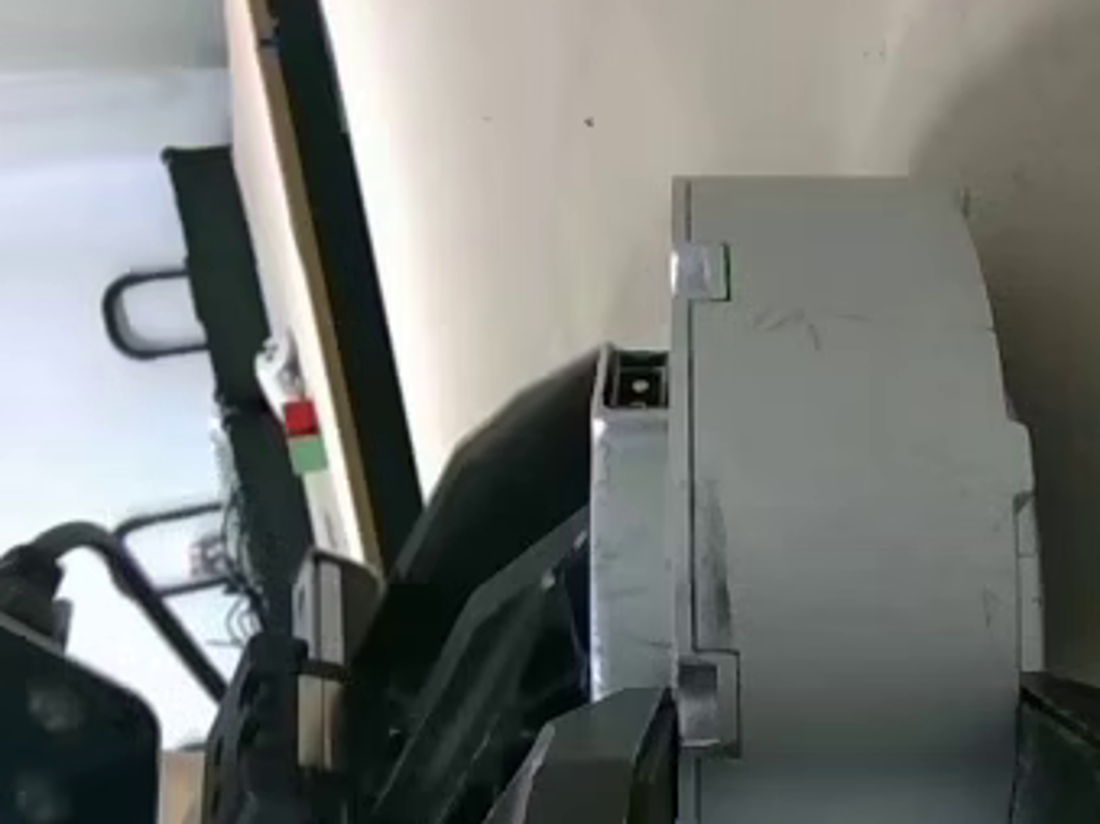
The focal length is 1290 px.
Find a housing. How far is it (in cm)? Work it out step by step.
Position in the image: (848, 523)
Endpoints: (677, 633), (1040, 623)
Size in pixels = sqrt((1040 - 677)^2 + (633 - 623)^2) = 363 px
True size: about 2.6 cm
Distance = focal length * true size / size in pixels = 1290 * 2.6 / 363 = 9.2 cm
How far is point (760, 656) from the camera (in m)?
0.09
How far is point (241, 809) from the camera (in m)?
0.19
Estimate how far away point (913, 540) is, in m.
0.09
